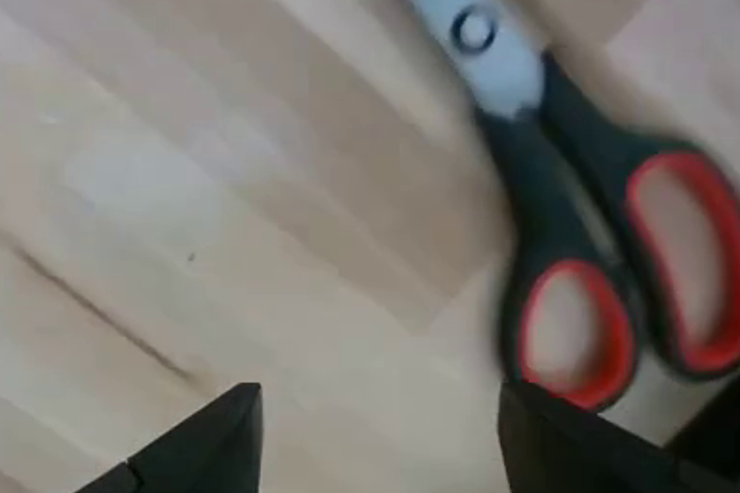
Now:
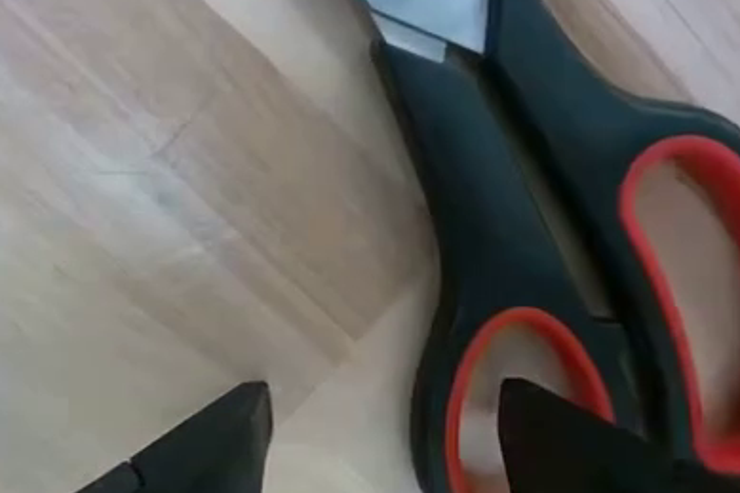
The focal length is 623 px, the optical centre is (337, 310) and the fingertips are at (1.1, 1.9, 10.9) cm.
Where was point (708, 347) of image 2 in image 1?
[692, 287]
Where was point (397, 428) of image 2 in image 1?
[488, 343]
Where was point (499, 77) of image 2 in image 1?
[550, 120]
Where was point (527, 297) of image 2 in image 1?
[571, 254]
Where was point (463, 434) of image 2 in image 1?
[533, 349]
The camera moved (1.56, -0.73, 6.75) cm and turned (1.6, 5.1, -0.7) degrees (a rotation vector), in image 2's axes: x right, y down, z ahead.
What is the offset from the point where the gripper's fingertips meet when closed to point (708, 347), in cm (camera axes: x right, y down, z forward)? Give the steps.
Match in image 1: (692, 287)
Lens distortion: small
With the camera's turn undone = (692, 287) rotated by (-1.6, -5.1, 0.7) degrees = (622, 309)
Shift in x = 622 - 708 = -86 px
Pixels from centre = 622 - 337 = 285 px
Depth = (focal length * move right - pixels from centre * move ahead) / shift = (623 * 1.56 - 285 * 6.75) / (-86) = (971.88 - 1923.75) / (-86) = -951.87 / (-86) = 11.1 cm
Right of the camera = (x - centre x) * depth / focal length = (708 - 337) * 11.1 / 623 = 6.6 cm
Down from the camera = (y - centre y) * depth / focal length = (347 - 310) * 11.1 / 623 = 0.7 cm
From the fingertips = (right, down, depth) - fingertips = (6.6, 0.7, 11.1) - (1.1, 1.9, 10.9) = (5.5, -1.2, 0.2) cm
Between the fingers? no
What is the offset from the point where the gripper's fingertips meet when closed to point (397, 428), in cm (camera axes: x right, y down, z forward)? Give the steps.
Match in image 1: (488, 343)
Lens distortion: small
With the camera's turn undone = (488, 343) rotated by (-1.6, -5.1, 0.7) degrees = (430, 361)
Shift in y = 361 - 428 = -67 px
Pixels from centre = 361 - 310 = 51 px
Depth = (focal length * move down - pixels from centre * move ahead) / shift = (623 * (-0.73) - 51 * 6.75) / (-67) = (-454.79 - 344.25) / (-67) = -799.04 / (-67) = 11.9 cm
Right of the camera = (x - centre x) * depth / focal length = (397 - 337) * 11.9 / 623 = 1.1 cm
Down from the camera = (y - centre y) * depth / focal length = (428 - 310) * 11.9 / 623 = 2.3 cm
From the fingertips = (right, down, depth) - fingertips = (1.1, 2.3, 11.9) - (1.1, 1.9, 10.9) = (0.0, 0.4, 1.0) cm
Between the fingers? maybe
